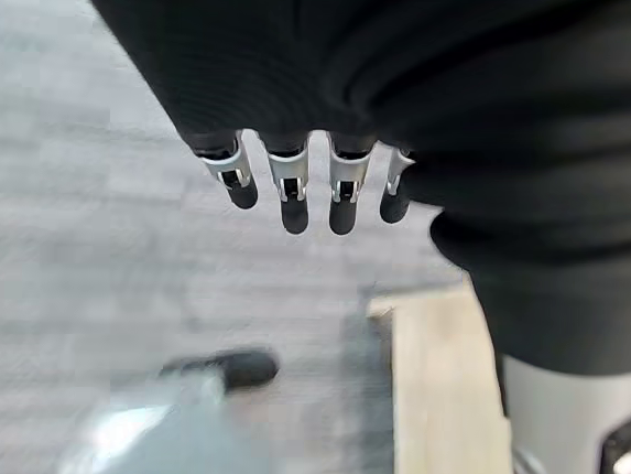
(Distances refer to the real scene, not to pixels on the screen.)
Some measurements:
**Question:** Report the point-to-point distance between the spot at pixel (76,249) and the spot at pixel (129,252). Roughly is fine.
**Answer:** ~73mm

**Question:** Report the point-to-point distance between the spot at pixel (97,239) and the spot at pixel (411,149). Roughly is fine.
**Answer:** ~598mm

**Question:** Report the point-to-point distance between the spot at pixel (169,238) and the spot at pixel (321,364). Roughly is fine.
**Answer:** ~323mm

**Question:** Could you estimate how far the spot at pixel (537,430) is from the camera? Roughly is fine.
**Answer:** Close to 64mm.

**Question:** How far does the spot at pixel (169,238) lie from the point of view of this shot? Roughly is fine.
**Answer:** Maybe 564mm.

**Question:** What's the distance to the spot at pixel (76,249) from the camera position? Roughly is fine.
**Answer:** Maybe 538mm.

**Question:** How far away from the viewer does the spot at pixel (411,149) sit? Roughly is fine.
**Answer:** 62mm, roughly.

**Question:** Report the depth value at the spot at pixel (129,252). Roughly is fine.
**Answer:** Looks like 550mm.

